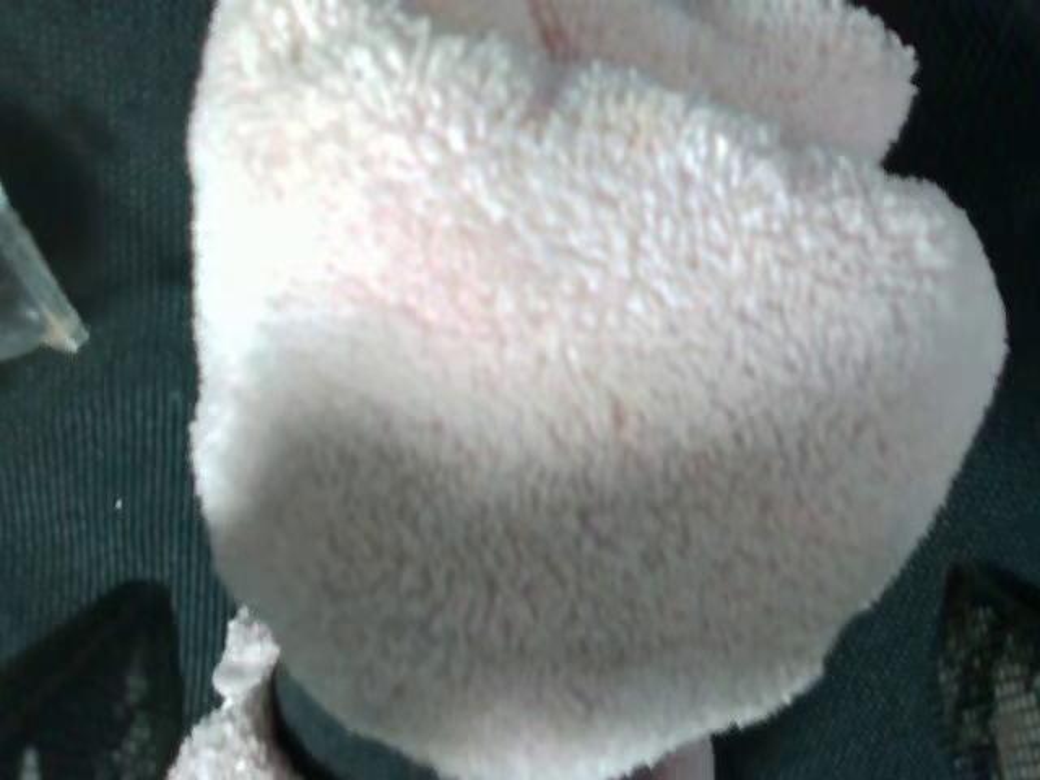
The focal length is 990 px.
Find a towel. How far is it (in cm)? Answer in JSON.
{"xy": [571, 407], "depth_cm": 8.9}
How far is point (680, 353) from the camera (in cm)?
8.9
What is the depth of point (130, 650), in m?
0.097
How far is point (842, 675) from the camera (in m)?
0.195
